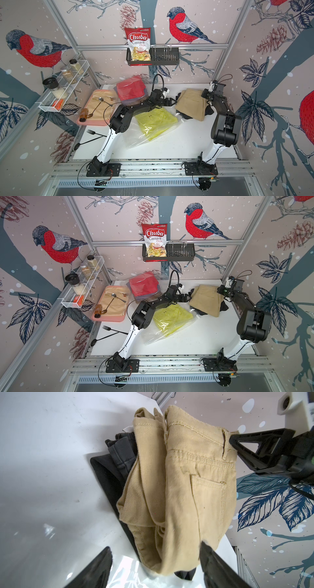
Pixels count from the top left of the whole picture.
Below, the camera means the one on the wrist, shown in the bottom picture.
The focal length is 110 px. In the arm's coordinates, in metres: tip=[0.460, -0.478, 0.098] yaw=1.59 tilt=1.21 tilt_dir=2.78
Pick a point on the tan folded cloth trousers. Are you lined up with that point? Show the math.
Tan folded cloth trousers: pixel (186, 493)
Going straight down, the gripper lands at: (114, 555)
Gap right in the image ≈ 0.034 m
Gap up in the image ≈ 0.059 m
Image right, in the arm's axes = (cos(yaw), sin(yaw)) = (cos(1.59), sin(1.59)) = (-0.019, 1.000)
Image up, in the arm's axes = (-sin(yaw), cos(yaw)) = (-1.000, -0.019)
Move = gap right * image right + gap up * image up = 0.034 * (-0.019, 1.000) + 0.059 * (-1.000, -0.019) = (-0.060, 0.033) m
Target = tip + move = (0.460, -0.478) + (-0.060, 0.033) = (0.400, -0.445) m
Distance to move = sqrt((-0.060)^2 + 0.033^2) = 0.068 m
Lined up (within 0.02 m)? 0.068 >= 0.02, so no
